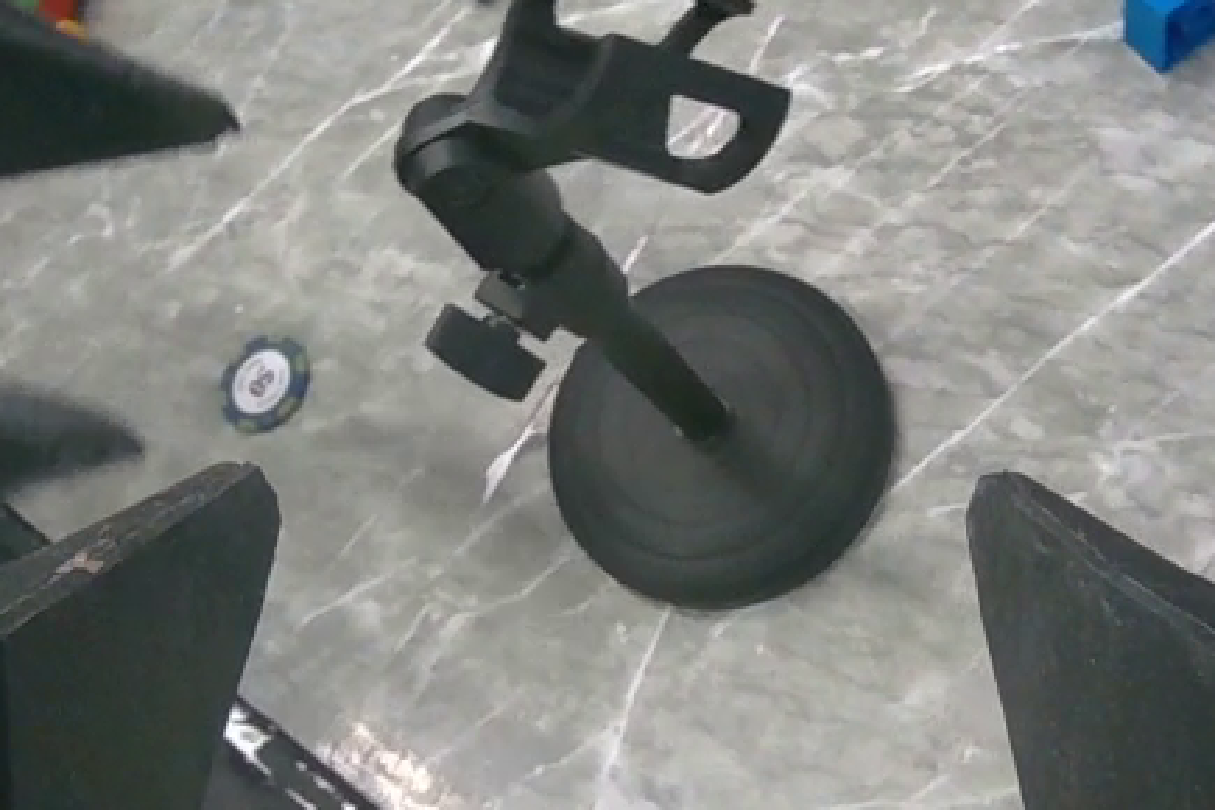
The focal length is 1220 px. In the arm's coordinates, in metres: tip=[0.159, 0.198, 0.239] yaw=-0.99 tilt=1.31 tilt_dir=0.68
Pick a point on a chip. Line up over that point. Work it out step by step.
Chip: pixel (263, 381)
Spot straight below the gripper: (926, 721)
Gap right in the image: about -0.244 m
Gap up in the image: about 0.136 m
Image right, in the arm's axes = (cos(yaw), sin(yaw)) = (cos(-0.99), sin(-0.99)) = (0.549, -0.836)
Image up, in the arm's axes = (-sin(yaw), cos(yaw)) = (0.836, 0.549)
Move = gap right * image right + gap up * image up = -0.244 * (0.549, -0.836) + 0.136 * (0.836, 0.549) = (-0.020, 0.279) m
Target = tip + move = (0.159, 0.198) + (-0.020, 0.279) = (0.139, 0.477) m
Length of the move = sqrt((-0.020)^2 + 0.279^2) = 0.280 m
Lined up before the move (within 0.02 m)? 0.280 >= 0.02, so no
